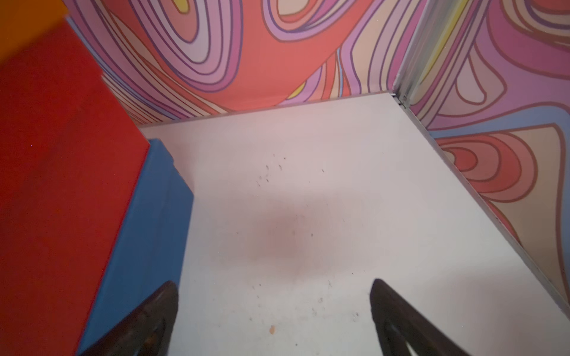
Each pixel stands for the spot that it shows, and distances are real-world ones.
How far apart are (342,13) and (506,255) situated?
0.428 m

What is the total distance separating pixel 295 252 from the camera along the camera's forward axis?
273 millimetres

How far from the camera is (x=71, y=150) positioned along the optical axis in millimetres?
136

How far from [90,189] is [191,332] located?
18.1 cm

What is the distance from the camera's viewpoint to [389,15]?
374 mm

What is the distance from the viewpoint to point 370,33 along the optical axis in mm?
395

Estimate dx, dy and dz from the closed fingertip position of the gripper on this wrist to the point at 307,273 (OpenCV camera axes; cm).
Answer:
(3.9, 6.5, 16.1)

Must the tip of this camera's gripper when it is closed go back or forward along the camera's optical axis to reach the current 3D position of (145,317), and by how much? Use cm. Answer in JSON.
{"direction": "back", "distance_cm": 2.2}

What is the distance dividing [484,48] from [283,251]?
1.389 feet

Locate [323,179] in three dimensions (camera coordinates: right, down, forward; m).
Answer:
(0.080, 0.003, 0.340)

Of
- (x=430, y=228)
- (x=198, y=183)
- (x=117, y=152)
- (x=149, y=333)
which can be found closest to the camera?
(x=149, y=333)

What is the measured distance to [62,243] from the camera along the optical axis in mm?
124

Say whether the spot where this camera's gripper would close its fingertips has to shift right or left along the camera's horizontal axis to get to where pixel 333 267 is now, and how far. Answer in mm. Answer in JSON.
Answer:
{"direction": "right", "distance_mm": 74}

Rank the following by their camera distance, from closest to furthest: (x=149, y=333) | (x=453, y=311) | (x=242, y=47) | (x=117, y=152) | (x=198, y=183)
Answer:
(x=149, y=333), (x=117, y=152), (x=453, y=311), (x=198, y=183), (x=242, y=47)

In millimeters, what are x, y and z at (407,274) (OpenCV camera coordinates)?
(164, 113, 249)

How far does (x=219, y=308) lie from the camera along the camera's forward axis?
24.0 cm

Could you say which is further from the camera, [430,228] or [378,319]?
[430,228]

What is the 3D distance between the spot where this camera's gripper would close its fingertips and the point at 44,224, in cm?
13.9

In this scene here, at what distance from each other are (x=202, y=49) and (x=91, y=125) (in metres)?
0.314

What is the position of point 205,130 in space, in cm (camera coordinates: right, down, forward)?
(-15.4, -9.5, 43.2)

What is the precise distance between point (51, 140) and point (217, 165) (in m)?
0.251

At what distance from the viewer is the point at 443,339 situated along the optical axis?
6.1 cm

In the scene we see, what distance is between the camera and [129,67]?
1.326ft

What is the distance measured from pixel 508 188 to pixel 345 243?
261 mm

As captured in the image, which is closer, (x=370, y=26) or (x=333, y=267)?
(x=333, y=267)

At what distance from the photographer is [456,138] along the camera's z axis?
37.2 centimetres

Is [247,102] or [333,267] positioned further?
[247,102]
